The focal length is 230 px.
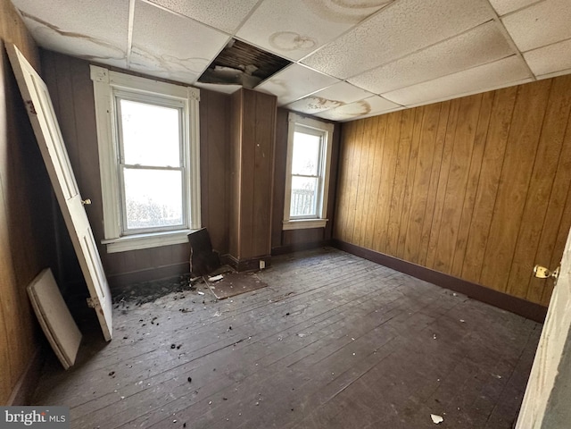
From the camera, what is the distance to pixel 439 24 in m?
1.49

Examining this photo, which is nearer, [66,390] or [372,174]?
[66,390]

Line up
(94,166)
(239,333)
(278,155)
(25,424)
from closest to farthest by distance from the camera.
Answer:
1. (25,424)
2. (239,333)
3. (94,166)
4. (278,155)

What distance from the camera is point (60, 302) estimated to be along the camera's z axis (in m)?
1.73

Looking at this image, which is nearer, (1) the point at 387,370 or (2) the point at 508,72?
(1) the point at 387,370

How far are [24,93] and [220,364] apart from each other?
2138mm

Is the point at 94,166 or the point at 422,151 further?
the point at 422,151

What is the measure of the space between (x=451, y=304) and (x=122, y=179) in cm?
384

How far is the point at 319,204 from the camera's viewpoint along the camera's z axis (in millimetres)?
4219

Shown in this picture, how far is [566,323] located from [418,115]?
3217 millimetres

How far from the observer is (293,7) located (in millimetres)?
1408

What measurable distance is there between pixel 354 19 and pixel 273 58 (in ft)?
3.06

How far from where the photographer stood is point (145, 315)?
2.08 metres

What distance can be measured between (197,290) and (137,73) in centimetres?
239

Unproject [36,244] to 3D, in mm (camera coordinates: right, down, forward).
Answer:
(-1816, 218, 1668)

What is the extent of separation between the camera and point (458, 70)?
2.06 metres

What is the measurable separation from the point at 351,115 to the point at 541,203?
2502mm

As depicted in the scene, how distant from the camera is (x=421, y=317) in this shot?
2244 mm

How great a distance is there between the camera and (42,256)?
177 centimetres

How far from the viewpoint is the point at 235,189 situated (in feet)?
9.85

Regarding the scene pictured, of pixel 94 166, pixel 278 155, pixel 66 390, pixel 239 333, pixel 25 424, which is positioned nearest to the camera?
pixel 25 424

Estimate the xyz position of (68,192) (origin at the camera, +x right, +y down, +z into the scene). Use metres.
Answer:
(-1.63, -0.16, 1.72)

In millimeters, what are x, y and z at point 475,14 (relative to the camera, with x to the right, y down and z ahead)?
(1148, -1207, 1387)
